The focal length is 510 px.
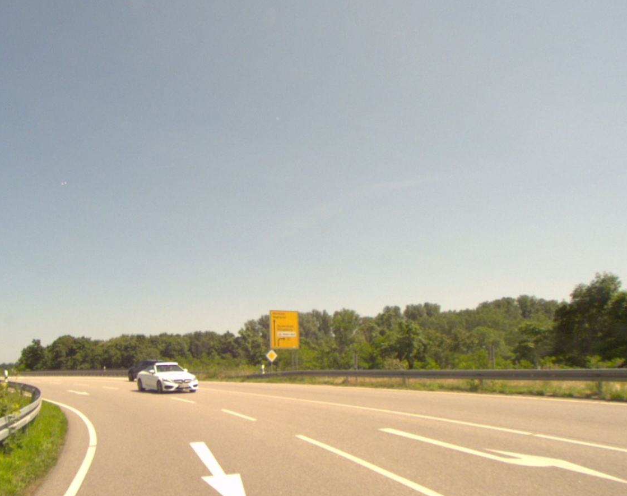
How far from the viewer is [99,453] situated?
27.3 feet

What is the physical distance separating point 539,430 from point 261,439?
522cm

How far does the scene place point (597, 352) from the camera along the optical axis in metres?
36.7

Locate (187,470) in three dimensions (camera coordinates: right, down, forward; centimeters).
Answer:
(-187, 323, 690)

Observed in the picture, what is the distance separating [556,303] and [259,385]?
20.5 m

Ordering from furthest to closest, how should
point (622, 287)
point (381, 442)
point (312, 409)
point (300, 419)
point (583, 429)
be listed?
point (622, 287) > point (312, 409) > point (300, 419) > point (583, 429) > point (381, 442)

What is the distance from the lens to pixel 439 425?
1096 cm

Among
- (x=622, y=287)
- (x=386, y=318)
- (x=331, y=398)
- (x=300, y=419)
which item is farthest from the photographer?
(x=386, y=318)

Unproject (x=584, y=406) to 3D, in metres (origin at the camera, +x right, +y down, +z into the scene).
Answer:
(6.54, 3.97, 13.38)

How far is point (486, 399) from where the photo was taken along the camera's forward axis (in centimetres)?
1602

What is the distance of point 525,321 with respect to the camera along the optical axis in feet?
120

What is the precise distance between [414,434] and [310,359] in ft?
116

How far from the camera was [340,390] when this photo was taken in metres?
21.6

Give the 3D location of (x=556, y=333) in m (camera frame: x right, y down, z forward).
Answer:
(15.77, 5.97, 36.99)

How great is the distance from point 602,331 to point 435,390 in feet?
76.8

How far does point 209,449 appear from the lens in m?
8.60

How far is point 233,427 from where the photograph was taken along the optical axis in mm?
11154

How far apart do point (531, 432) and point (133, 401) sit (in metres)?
14.6

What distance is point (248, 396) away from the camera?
20275mm

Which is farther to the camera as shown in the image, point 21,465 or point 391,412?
point 391,412

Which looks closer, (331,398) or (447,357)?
(331,398)

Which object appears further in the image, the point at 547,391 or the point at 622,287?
the point at 622,287

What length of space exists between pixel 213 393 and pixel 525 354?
22.8 meters
